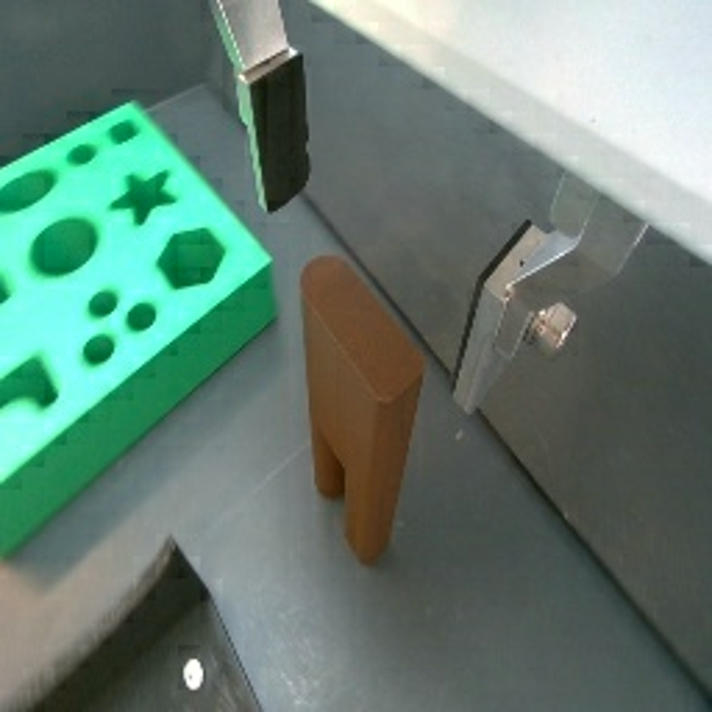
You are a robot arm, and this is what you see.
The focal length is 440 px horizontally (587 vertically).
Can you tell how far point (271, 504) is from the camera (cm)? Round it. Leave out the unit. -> 30
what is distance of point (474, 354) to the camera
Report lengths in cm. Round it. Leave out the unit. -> 12
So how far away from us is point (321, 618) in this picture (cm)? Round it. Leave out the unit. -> 27
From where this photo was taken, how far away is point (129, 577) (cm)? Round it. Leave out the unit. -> 27
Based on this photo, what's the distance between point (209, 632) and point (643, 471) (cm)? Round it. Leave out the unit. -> 27
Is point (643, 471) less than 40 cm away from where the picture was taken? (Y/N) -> Y
